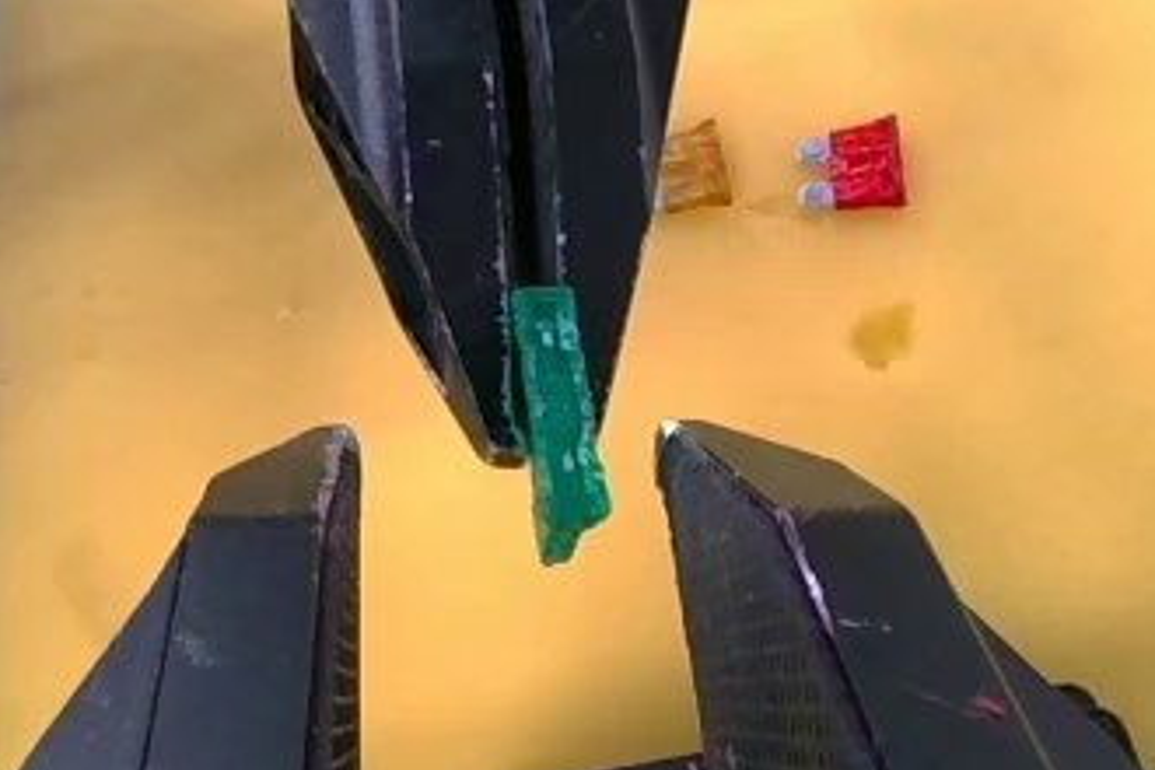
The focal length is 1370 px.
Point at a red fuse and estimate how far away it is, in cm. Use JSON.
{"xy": [859, 152], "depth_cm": 24.0}
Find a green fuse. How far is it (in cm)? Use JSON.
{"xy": [547, 341], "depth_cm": 10.7}
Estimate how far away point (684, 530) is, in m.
0.09
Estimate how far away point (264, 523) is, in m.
0.08
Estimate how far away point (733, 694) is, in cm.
8.7
